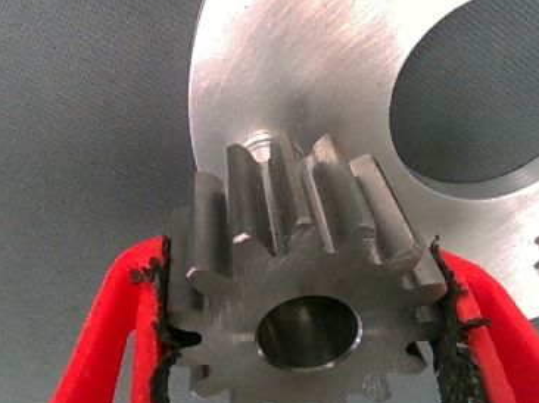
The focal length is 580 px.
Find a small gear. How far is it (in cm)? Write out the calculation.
Pixel: (307, 286)
Endpoints: (172, 274), (443, 283)
Size in pixels = sqrt((443 - 172)^2 + (283 - 274)^2) = 271 px
Real size ≈ 3.9 cm
Distance = focal length * real size / size in pixels = 580 * 3.9 / 271 = 8.3 cm
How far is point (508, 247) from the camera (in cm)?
14.4
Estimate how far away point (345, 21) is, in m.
0.112
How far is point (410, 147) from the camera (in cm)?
13.4
